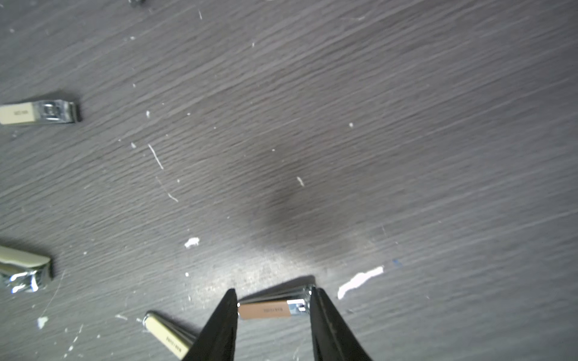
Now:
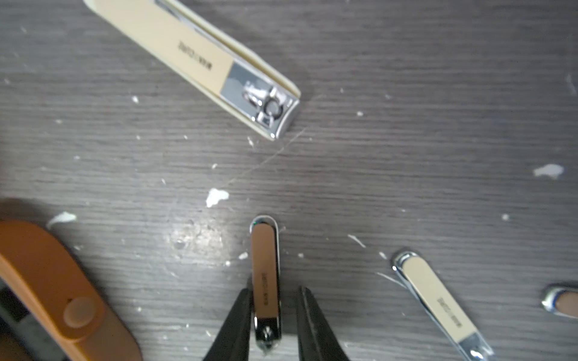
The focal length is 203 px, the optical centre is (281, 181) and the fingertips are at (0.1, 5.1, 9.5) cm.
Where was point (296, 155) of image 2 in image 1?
[67, 285]
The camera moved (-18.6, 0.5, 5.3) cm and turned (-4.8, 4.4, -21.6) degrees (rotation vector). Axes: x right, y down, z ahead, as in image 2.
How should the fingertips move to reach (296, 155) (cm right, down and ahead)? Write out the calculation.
In image 1: (67, 285)
Lens distortion: small
Without the rotation = (67, 285) rotated by (4.8, -4.4, 21.6) degrees = (14, 180)
Disparity in x = 14 - 296 = -282 px
Pixels from centre = 14 - 281 = -267 px
Depth = (focal length × move right - pixels from centre × move ahead) / disparity = (203 × (-18.6) - (-267) × 5.3) / (-282) = (-3775.8 - (-1415.1)) / (-282) = -2360.7 / (-282) = 8.4 cm
Right of the camera = (x - centre x) × depth / focal length = (296 - 281) × 8.4 / 203 = 0.6 cm
Down from the camera = (y - centre y) × depth / focal length = (155 - 181) × 8.4 / 203 = -1.1 cm
From the fingertips = (right, down, depth) - fingertips = (0.6, -1.1, 8.4) - (0.1, 5.1, 9.5) = (0.5, -6.2, -1.1) cm
Between the fingers? no
